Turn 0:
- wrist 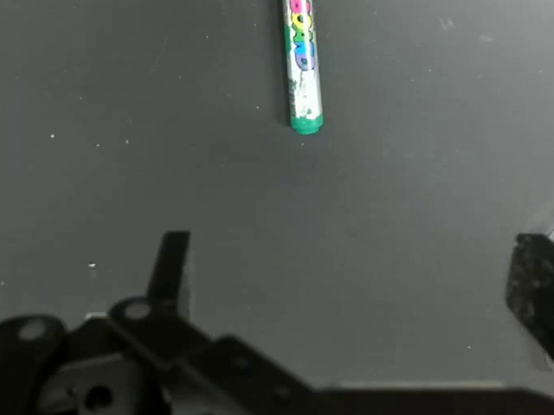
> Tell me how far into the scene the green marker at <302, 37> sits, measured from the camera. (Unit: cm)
33.5 centimetres
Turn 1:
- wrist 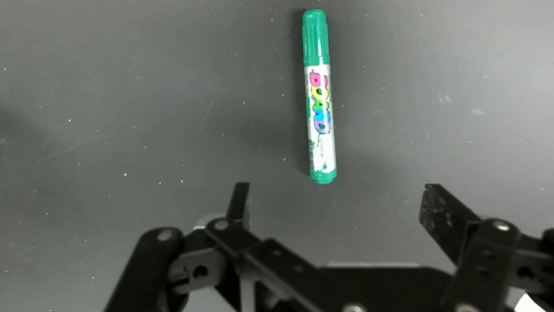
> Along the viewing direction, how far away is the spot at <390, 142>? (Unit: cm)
24.6 centimetres
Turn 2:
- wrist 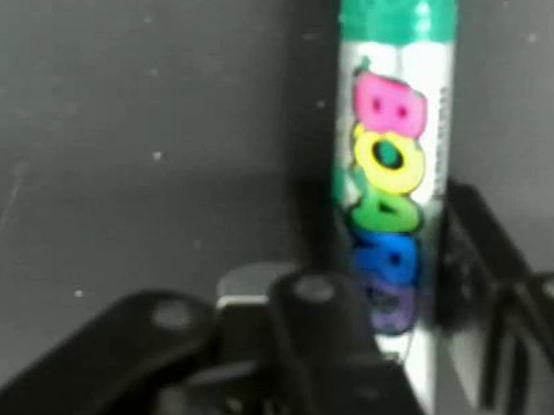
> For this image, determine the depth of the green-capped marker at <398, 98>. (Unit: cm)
15.2 centimetres
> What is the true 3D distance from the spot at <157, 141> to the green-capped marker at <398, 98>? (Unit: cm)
4.3 centimetres
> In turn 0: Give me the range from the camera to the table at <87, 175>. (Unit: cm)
37.4 centimetres
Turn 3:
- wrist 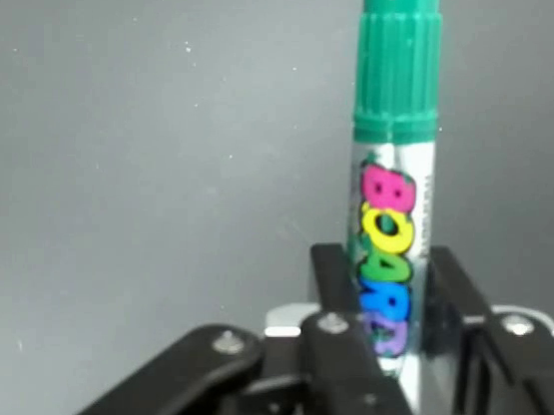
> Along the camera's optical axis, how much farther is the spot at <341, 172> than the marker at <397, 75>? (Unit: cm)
21.2 centimetres
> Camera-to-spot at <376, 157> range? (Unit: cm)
15.2 centimetres
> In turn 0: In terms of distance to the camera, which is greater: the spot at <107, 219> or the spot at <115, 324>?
the spot at <107, 219>
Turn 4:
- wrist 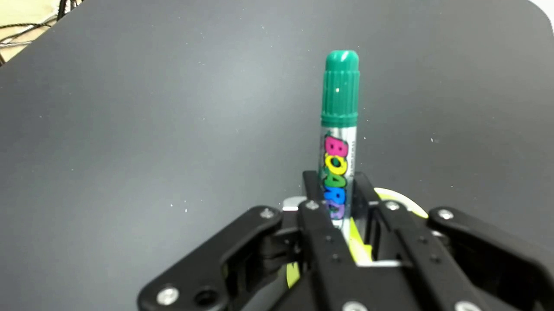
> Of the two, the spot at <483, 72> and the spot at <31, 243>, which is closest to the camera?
the spot at <31, 243>
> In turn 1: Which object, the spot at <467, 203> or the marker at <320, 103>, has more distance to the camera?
the spot at <467, 203>
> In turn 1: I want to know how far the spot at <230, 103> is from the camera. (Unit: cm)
23.5 centimetres
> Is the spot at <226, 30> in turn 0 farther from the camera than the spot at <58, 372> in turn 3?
yep
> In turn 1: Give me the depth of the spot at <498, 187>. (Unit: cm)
26.0 centimetres
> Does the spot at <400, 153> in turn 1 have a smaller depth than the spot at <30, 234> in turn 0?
yep
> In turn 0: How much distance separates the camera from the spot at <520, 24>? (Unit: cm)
37.0 centimetres
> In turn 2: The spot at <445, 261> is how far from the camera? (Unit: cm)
16.5 centimetres
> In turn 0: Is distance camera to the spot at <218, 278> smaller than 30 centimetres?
nope
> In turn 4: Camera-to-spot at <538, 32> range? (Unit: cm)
63.0 centimetres
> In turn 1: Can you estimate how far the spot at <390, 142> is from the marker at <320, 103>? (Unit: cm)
7.1 centimetres
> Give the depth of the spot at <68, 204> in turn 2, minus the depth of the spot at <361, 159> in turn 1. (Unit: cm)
-7.9 centimetres
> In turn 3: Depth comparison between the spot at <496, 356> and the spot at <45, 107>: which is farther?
the spot at <45, 107>
